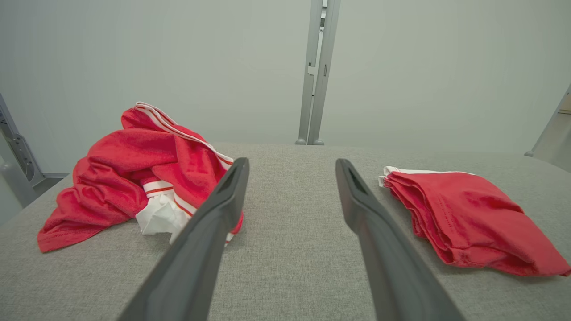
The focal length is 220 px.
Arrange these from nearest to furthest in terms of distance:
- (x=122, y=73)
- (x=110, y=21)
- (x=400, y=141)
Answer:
(x=110, y=21)
(x=122, y=73)
(x=400, y=141)

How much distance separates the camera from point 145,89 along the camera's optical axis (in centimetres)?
68.8

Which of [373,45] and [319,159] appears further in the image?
[373,45]

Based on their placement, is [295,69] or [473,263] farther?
[295,69]

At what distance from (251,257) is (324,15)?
66.3 centimetres

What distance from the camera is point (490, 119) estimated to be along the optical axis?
0.806 m

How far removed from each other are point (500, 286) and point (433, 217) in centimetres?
9.1

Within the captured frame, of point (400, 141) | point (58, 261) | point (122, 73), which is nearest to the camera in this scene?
point (58, 261)

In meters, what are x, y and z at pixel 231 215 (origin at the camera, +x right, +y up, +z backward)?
(-0.020, -0.023, -0.081)

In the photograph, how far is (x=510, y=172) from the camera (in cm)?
42.1

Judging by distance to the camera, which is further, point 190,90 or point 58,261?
point 190,90

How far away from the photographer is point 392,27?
64.4 cm

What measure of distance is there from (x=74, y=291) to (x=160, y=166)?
13.9 cm

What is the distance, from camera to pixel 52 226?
217 mm

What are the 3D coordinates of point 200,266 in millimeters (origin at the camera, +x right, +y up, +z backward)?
(-24, -32, -61)

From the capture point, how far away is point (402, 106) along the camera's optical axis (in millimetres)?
765

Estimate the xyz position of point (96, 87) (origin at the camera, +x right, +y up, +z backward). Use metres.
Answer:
(-0.602, 0.212, -0.672)

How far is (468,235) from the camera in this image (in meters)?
0.217

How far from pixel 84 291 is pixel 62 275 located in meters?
0.034

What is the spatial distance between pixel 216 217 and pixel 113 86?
2.734 feet

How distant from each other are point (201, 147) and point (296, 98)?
530mm

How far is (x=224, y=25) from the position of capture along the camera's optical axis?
0.620m

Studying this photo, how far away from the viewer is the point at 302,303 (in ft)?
0.621
